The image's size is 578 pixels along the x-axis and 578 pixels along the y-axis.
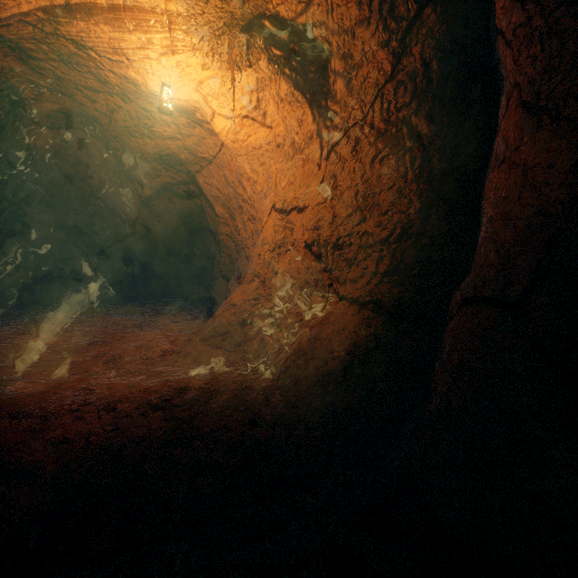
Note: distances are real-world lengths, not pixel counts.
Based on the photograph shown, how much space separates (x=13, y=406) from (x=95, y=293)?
6.89 meters

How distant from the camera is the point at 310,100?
407cm

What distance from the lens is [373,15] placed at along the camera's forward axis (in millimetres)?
2863

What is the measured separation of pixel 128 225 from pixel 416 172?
8467 millimetres

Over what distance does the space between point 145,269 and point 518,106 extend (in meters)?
9.50

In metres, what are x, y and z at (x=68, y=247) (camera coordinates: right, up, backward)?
(-6.35, 1.18, -8.30)

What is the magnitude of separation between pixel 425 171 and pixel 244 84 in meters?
3.83

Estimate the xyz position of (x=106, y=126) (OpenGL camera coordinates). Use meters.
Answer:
(-4.29, 3.81, -6.79)

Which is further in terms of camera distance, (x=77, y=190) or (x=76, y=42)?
(x=77, y=190)

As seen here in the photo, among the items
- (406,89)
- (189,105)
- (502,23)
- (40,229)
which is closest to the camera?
(502,23)

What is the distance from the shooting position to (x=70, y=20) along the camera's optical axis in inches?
171

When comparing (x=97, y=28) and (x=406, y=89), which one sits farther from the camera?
(x=97, y=28)

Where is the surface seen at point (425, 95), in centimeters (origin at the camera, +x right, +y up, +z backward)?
(127, 180, -269)

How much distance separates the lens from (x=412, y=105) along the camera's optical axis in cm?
278

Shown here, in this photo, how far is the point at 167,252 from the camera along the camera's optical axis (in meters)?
9.41

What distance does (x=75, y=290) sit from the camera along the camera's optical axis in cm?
804

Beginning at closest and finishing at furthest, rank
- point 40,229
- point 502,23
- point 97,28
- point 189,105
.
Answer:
point 502,23 → point 97,28 → point 189,105 → point 40,229

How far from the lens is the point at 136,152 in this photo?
7344mm

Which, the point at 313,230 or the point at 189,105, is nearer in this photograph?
the point at 313,230

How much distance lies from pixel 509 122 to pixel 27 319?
7.76 metres

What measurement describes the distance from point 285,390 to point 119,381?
1.90m

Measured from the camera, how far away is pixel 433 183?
2688 millimetres

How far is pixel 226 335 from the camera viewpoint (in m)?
4.93
